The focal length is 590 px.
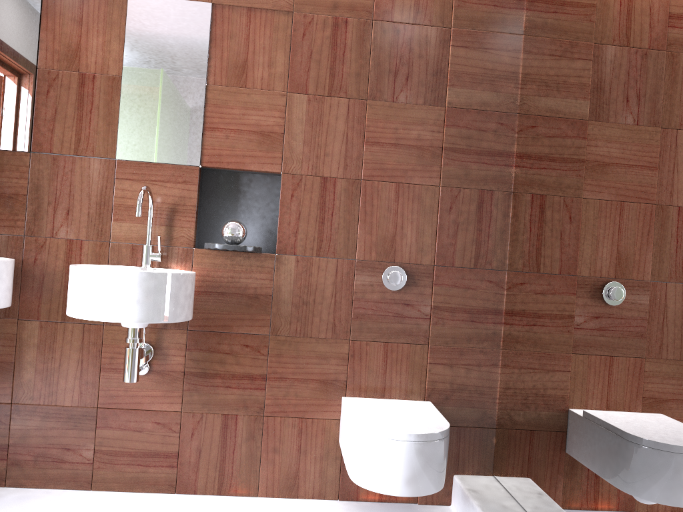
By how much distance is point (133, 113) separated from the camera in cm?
227

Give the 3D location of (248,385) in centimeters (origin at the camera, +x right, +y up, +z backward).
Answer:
(-36, -51, -231)

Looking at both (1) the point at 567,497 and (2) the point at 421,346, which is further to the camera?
(2) the point at 421,346

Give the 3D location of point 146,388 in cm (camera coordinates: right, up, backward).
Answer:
(-75, -51, -227)

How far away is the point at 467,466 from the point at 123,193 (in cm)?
172

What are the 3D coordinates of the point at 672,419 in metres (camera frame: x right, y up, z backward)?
(0.73, -0.36, -1.31)

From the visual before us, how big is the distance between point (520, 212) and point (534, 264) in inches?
10.2

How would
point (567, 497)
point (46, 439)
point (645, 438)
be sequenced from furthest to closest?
point (46, 439)
point (567, 497)
point (645, 438)

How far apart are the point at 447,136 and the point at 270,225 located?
80 cm

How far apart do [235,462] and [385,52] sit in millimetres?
1715

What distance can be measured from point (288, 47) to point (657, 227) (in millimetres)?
1523

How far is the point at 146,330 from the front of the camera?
7.46 ft

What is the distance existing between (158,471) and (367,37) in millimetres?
1882

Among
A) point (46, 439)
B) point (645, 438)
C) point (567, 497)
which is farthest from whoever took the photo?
point (46, 439)

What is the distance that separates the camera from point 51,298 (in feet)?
7.37

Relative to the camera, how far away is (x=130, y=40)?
2265 mm

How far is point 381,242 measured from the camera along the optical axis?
2344 millimetres

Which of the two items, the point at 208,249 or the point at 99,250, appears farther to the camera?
the point at 208,249

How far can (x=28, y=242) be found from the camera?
224 centimetres

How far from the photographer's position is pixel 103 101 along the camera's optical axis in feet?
7.42

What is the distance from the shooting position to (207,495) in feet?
7.52

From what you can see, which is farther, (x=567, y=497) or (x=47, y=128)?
(x=47, y=128)

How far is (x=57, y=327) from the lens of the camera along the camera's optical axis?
2247 millimetres
